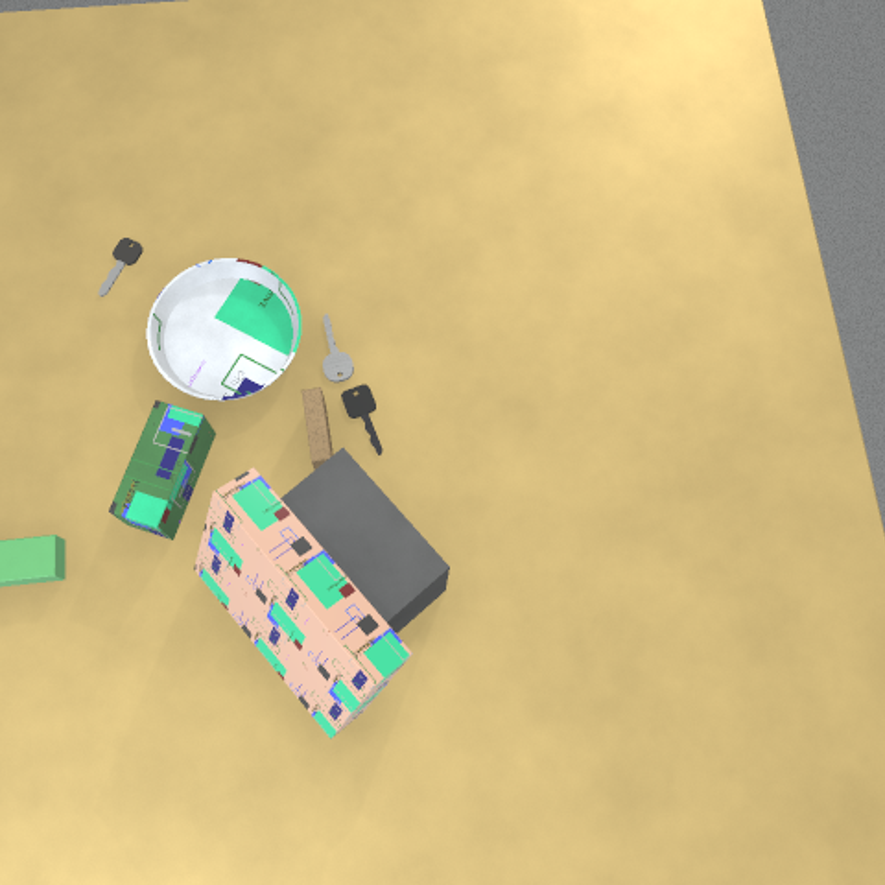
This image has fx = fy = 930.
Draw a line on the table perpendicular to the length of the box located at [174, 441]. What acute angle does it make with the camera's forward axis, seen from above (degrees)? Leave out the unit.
73
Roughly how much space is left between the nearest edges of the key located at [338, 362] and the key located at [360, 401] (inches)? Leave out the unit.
0.3
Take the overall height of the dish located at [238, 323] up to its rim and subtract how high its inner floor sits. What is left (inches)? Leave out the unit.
0.6
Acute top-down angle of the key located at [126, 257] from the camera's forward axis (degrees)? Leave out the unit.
20
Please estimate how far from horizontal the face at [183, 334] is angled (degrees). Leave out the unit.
0
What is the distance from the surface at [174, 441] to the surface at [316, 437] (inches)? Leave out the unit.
3.8
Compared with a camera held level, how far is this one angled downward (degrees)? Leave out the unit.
72
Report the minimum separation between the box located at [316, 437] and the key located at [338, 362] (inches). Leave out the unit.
0.7
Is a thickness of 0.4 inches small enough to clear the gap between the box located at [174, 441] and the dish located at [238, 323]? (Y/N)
Y.
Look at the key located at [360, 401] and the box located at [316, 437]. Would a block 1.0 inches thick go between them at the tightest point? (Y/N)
N.
